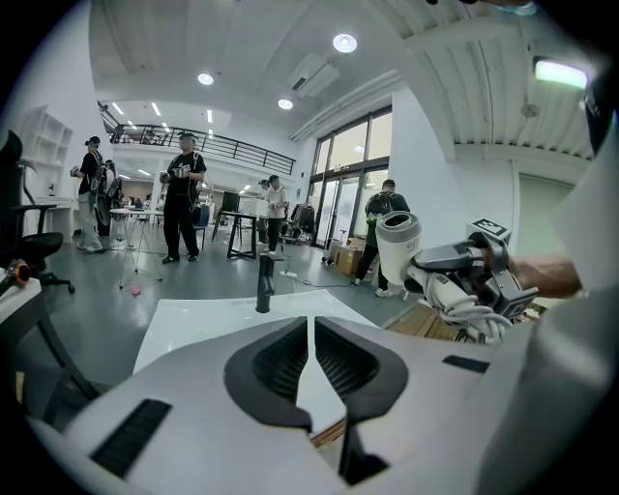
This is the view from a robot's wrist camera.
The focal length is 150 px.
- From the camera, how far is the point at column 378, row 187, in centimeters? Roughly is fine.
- 325 centimeters.
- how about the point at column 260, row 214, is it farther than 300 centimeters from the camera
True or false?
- False.
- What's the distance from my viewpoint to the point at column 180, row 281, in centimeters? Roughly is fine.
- 115 centimeters.
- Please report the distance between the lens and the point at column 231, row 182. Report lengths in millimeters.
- 5020 millimeters.
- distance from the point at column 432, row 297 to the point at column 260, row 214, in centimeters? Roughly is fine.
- 238 centimeters.
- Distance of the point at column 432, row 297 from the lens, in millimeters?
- 155 millimeters.
